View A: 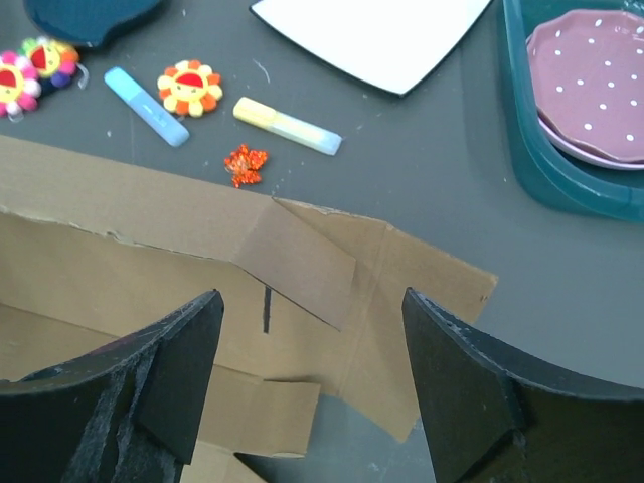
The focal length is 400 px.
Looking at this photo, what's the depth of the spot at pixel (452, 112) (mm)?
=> 426
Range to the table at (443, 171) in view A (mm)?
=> 399
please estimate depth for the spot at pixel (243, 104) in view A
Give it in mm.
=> 408
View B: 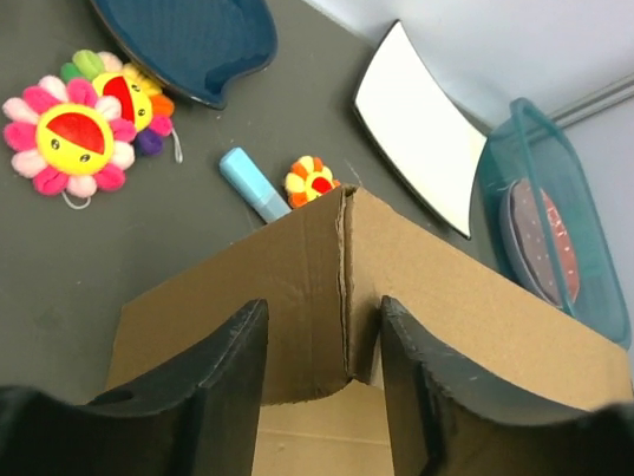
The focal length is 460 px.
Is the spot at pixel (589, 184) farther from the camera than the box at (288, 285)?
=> yep
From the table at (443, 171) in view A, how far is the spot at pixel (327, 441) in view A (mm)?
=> 273
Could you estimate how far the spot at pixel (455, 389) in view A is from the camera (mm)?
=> 95
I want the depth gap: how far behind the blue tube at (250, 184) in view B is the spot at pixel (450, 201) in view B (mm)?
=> 206
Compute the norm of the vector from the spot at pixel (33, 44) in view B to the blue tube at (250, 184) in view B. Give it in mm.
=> 159
